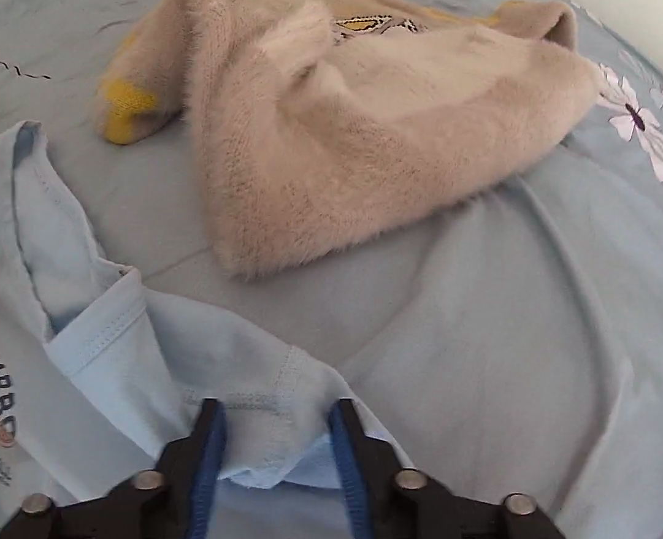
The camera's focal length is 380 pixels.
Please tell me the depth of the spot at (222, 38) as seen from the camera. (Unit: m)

about 0.141 m

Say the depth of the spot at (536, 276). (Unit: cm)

about 16.0 cm

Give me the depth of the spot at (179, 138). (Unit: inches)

about 7.4 in

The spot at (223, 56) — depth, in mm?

about 143 mm

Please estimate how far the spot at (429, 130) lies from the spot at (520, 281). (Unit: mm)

about 78 mm

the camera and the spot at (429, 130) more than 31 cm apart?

no

